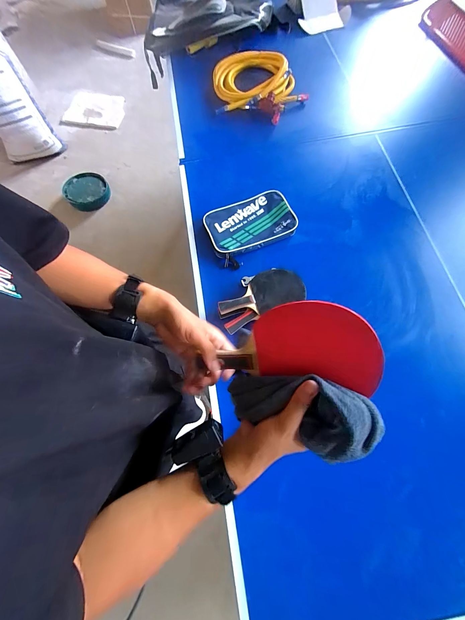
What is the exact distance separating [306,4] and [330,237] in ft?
5.03

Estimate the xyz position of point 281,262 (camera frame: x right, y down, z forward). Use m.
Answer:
(0.160, -0.156, 0.826)

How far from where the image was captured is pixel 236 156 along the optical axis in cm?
102.1

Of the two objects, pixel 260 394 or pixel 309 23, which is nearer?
pixel 260 394

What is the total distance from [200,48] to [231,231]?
1.07 metres

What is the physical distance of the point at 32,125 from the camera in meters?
2.01

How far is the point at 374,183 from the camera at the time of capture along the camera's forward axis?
0.93 m

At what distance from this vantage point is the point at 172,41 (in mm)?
1239

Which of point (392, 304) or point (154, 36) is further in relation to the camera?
point (154, 36)

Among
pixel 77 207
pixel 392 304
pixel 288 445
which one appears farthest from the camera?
pixel 77 207

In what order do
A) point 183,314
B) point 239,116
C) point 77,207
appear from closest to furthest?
point 183,314
point 239,116
point 77,207

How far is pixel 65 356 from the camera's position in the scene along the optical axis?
0.23 meters

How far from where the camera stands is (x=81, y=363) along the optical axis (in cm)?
25.1

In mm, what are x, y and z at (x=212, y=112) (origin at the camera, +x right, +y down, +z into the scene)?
(-82, -826, 1061)

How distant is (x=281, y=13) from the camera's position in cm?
136.6

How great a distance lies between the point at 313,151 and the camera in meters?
1.00

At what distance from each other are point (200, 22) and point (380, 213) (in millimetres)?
1207

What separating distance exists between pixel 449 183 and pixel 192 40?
1.35m

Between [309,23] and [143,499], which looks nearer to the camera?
[143,499]

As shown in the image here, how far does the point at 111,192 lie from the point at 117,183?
0.277 feet

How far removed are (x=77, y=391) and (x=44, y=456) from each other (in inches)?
2.35

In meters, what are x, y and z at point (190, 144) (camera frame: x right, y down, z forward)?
(-0.164, -0.652, 1.000)

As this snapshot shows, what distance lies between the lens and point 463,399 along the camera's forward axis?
655 millimetres
